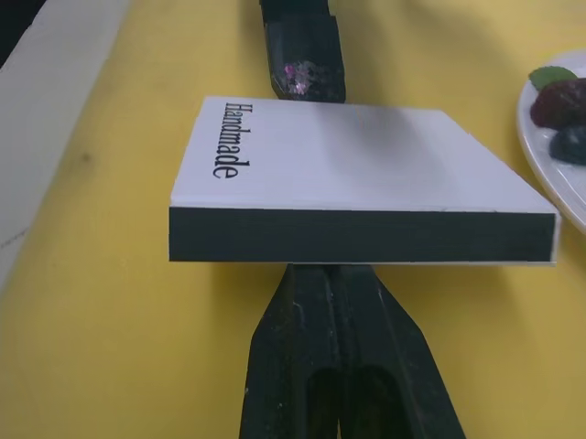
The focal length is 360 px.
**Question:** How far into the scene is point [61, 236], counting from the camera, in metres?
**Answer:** I'd say 0.104 metres.

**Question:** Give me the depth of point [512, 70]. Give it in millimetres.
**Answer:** It's about 159 millimetres away.

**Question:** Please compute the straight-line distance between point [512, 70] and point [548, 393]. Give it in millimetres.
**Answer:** About 135 millimetres apart.

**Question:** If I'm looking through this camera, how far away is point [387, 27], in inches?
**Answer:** I'd say 6.7 inches.

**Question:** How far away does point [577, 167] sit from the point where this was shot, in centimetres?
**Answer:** About 10.9 centimetres from the camera.

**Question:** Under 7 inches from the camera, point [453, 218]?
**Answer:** Yep.

